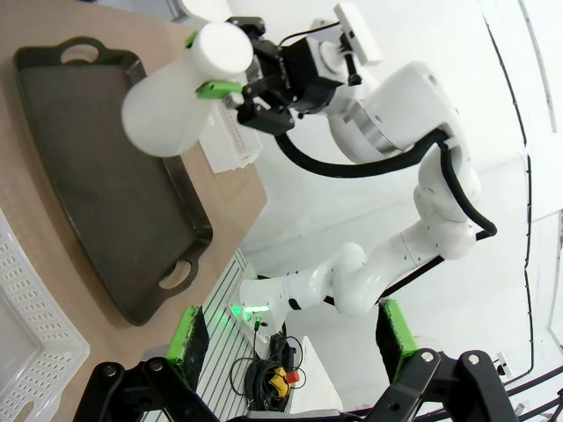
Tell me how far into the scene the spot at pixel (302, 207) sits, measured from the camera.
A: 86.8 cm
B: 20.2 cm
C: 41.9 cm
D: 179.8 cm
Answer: D
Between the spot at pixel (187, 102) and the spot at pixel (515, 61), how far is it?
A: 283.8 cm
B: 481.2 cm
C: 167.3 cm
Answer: C
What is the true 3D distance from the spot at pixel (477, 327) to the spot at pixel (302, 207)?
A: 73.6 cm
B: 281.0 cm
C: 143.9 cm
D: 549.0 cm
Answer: C
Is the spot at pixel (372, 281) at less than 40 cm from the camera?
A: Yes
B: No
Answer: B
